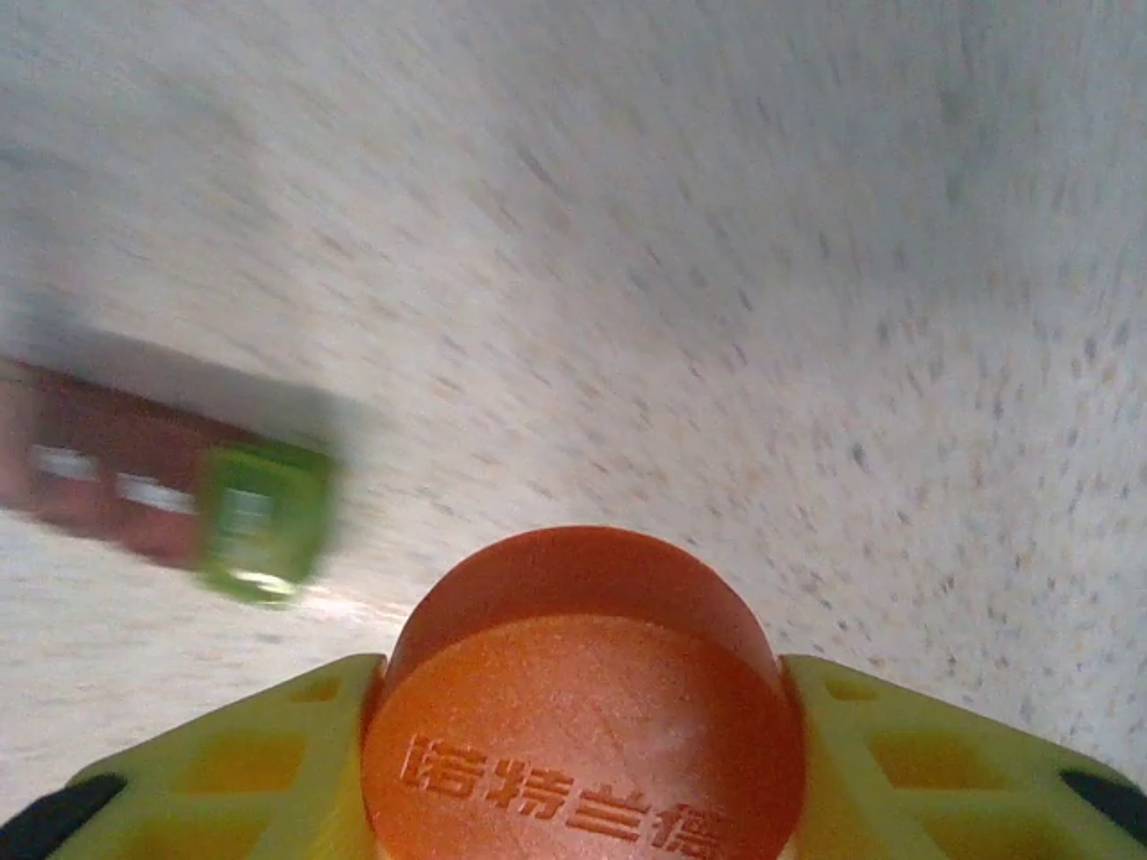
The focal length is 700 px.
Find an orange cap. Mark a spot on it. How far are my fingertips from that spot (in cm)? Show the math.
Where the fingertips would meet: at (586, 697), depth ≈ 9.3 cm
Orange cap: at (583, 703), depth ≈ 7.2 cm
Forward = object depth - fingertip depth = 7.2 - 9.3 = -2.1 cm
Right of the fingertips ≈ -0.1 cm
Down from the fingertips ≈ -0.7 cm
Straight-line distance = √(forward² + right² + down²) = √((-2.1)² + (-0.1)² + (-0.7)²) = 2.2 cm
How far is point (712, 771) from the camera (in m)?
0.074
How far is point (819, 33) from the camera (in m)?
0.165
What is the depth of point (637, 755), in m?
0.074
